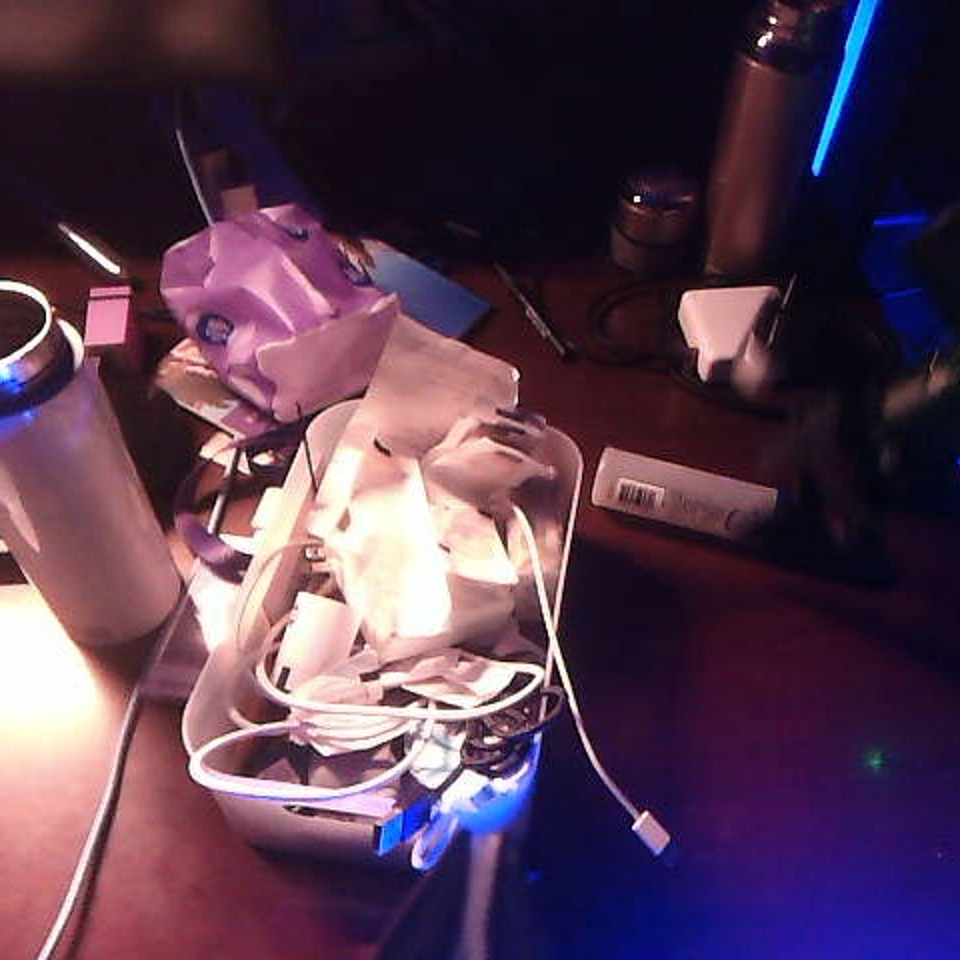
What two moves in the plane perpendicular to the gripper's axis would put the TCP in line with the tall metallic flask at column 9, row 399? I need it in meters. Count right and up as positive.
(-0.216, -0.067)
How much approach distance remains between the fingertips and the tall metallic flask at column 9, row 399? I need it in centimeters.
26.6
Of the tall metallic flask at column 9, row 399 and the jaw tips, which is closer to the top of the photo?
the tall metallic flask at column 9, row 399
